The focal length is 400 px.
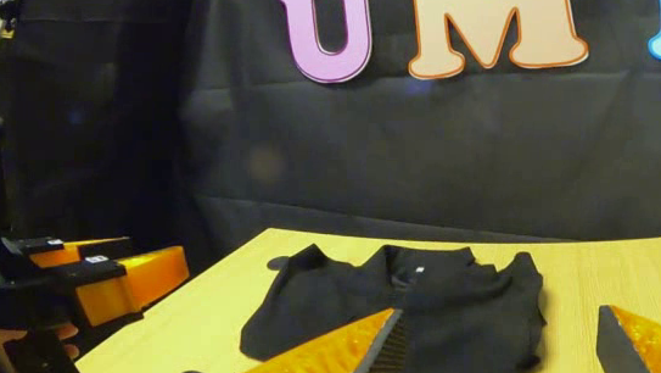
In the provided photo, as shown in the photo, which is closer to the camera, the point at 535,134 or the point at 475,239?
the point at 535,134

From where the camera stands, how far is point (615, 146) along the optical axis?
22.53 inches

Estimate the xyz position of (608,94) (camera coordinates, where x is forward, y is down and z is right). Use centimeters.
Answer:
(55.8, -18.7, 47.0)

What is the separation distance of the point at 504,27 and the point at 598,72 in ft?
0.657

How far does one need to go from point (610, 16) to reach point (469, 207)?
1.682 feet

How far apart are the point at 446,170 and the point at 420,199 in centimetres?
9.9

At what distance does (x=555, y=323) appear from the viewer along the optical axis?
15.18 inches

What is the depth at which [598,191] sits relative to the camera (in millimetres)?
612

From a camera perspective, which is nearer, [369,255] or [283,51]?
[369,255]

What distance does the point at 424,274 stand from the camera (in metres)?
0.546

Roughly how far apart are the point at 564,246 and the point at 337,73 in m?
0.637

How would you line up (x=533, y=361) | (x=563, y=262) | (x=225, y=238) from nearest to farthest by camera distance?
(x=533, y=361) → (x=563, y=262) → (x=225, y=238)

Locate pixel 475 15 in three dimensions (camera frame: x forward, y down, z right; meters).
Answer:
(0.660, -0.369, 0.249)

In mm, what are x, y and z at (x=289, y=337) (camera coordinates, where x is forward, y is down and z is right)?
(467, 204, -66)

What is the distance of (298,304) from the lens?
0.532m

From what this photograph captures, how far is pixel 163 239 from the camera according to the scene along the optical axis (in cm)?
110.9

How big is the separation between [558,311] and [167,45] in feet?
3.991

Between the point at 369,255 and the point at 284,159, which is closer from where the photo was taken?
the point at 369,255

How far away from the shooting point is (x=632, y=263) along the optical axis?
1.430 feet

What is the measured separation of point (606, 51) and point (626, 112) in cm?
13.2

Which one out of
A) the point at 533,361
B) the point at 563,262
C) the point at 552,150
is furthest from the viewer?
the point at 552,150

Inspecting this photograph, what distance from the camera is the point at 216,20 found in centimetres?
113.8

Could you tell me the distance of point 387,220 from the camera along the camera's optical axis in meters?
0.920
